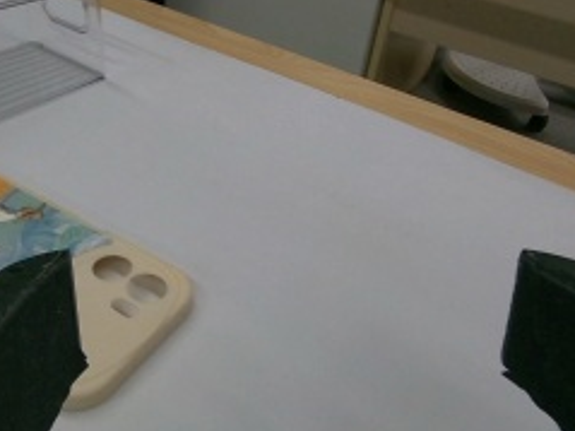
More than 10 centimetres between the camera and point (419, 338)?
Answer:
yes
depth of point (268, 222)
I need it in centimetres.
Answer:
29.8 centimetres
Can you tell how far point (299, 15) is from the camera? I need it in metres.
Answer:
1.551 metres
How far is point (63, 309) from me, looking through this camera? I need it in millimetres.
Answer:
86 millimetres
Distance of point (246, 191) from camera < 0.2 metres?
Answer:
no
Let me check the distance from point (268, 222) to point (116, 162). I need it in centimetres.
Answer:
10.6 centimetres
